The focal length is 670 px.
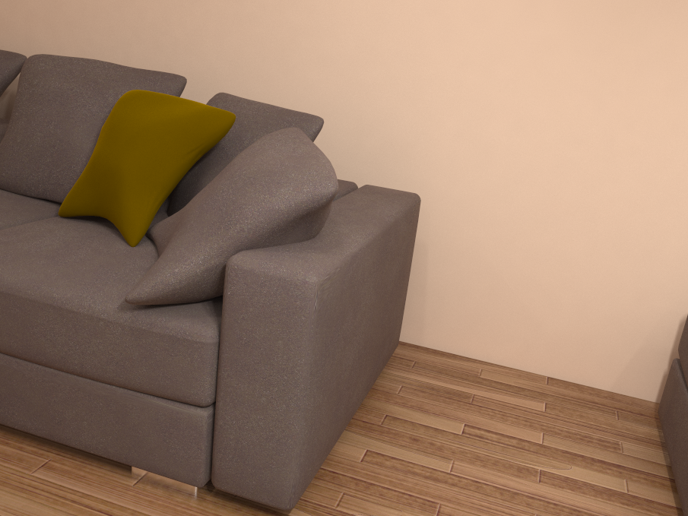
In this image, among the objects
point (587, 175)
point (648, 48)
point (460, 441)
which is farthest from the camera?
point (587, 175)

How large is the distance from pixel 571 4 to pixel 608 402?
5.33 ft

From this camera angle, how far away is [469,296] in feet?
9.94

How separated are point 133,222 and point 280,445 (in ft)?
3.03

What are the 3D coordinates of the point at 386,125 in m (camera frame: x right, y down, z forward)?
(0.19, -0.58, 2.95)

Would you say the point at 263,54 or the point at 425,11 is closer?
the point at 425,11

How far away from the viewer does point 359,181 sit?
3.06m

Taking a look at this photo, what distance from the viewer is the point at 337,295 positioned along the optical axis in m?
1.82

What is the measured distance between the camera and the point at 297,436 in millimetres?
1774

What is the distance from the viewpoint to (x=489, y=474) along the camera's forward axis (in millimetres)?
2235

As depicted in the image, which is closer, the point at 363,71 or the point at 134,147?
the point at 134,147

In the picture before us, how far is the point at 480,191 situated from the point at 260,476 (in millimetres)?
1604

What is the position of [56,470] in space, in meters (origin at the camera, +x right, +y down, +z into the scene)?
(-0.85, 0.63, 2.00)

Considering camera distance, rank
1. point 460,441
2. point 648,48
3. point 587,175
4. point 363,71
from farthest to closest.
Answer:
point 363,71 > point 587,175 > point 648,48 > point 460,441

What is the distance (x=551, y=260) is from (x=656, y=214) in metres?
0.45

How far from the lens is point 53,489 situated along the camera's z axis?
192 centimetres

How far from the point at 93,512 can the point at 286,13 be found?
2139 millimetres

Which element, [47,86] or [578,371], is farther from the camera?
[578,371]

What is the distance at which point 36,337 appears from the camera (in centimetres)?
194

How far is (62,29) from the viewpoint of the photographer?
3.34 m

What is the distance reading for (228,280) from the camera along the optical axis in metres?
1.71

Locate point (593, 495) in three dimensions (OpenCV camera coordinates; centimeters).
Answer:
(82, 78, 219)

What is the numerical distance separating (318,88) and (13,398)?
1762 mm
